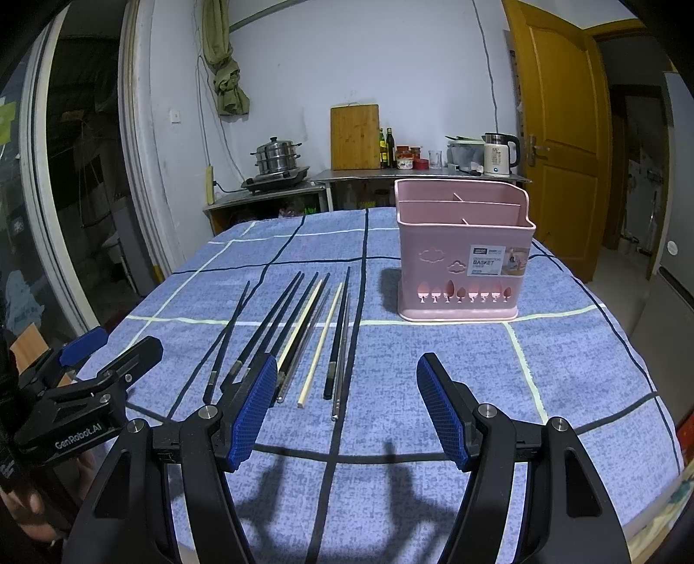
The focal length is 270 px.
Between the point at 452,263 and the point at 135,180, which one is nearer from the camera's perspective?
the point at 452,263

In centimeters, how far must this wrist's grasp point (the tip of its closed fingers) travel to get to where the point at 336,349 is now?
13.5

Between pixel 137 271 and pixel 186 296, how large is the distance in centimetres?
184.1

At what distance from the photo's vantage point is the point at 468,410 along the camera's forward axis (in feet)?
0.24

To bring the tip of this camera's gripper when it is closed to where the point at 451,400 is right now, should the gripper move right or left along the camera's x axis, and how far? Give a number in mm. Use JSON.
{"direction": "right", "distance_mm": 34}

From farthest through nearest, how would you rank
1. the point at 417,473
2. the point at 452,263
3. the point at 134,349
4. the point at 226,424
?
the point at 452,263, the point at 417,473, the point at 134,349, the point at 226,424

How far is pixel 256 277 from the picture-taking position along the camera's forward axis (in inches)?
16.58

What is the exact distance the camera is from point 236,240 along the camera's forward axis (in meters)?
0.61

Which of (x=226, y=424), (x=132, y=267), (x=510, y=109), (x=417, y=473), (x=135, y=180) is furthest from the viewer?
(x=132, y=267)

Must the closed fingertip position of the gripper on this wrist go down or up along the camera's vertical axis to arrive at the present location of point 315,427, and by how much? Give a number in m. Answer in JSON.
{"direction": "down", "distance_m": 0.068}

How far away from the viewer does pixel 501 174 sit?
1.10 m

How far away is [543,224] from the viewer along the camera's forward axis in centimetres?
127.1

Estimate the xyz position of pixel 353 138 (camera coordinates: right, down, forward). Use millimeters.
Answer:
(53, -964, 1476)

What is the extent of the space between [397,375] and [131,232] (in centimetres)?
205.4

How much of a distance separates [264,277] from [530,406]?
0.40 m

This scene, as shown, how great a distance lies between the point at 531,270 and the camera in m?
0.34

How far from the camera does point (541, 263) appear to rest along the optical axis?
0.35m

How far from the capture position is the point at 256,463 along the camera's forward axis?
16.0 cm

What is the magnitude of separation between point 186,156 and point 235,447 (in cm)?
158.9

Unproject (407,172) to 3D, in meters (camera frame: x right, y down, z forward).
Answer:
(0.336, -0.644, 1.316)

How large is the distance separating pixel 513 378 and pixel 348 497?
170mm

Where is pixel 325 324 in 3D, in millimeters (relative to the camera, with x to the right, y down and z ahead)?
(-22, 36, 298)

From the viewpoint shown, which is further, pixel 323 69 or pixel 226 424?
pixel 323 69

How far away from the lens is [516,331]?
244 mm

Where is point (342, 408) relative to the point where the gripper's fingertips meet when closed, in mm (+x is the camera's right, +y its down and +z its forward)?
(-3, 57, 72)

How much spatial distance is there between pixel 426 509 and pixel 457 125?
6.136 ft

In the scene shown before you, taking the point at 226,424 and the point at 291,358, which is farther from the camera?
the point at 291,358
